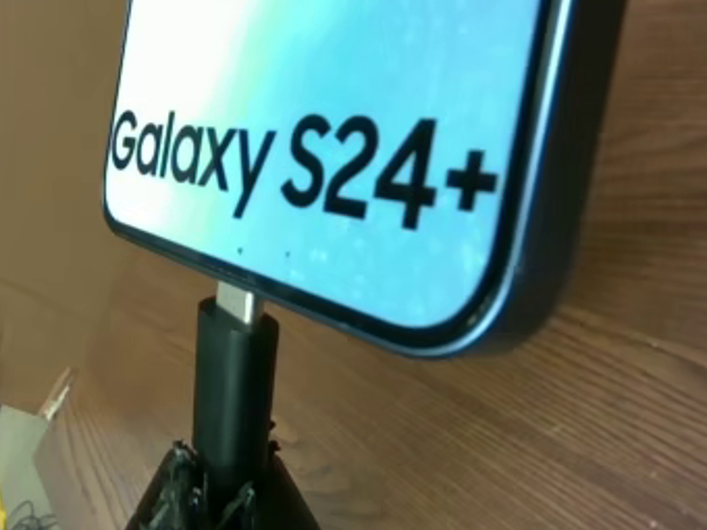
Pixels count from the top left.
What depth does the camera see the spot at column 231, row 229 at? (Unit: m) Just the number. 0.079
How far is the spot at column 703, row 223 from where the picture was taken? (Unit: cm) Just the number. 39.2
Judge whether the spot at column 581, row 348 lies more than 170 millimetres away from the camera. yes
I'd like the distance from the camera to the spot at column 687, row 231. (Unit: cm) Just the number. 39.7
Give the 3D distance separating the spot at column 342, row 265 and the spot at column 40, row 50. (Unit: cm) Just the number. 81.6
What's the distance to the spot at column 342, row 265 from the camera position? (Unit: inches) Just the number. 2.6
